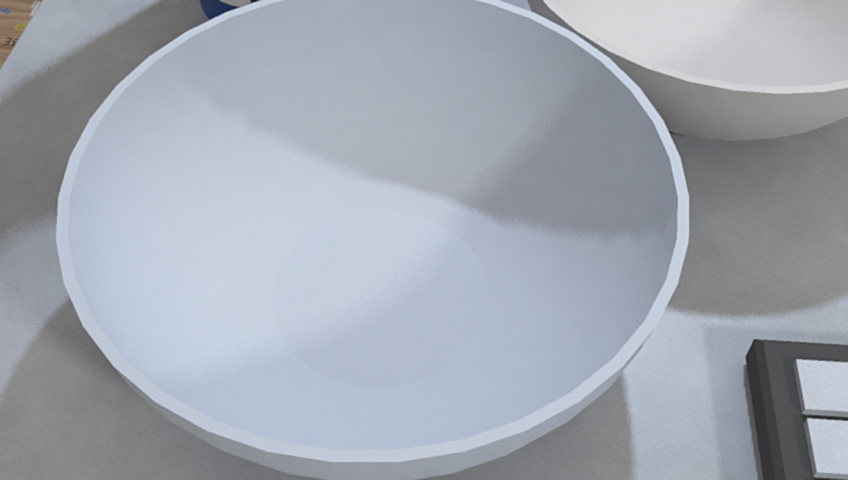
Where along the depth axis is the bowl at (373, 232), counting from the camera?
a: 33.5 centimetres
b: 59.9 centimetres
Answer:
a
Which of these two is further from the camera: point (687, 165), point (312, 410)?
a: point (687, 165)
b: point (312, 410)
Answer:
a
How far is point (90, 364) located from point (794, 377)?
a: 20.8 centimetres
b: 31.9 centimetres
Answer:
a
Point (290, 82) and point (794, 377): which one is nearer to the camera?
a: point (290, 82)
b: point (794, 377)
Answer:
b
